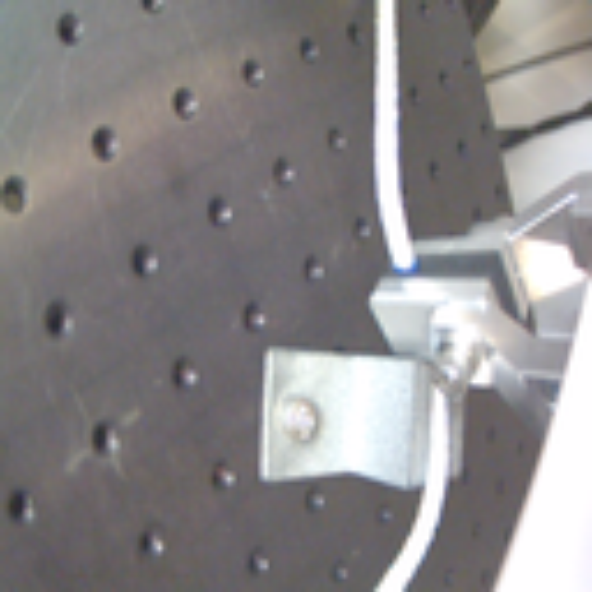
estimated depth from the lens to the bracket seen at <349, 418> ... 15.7 cm.
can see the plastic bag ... False.
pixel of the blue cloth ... Not visible.
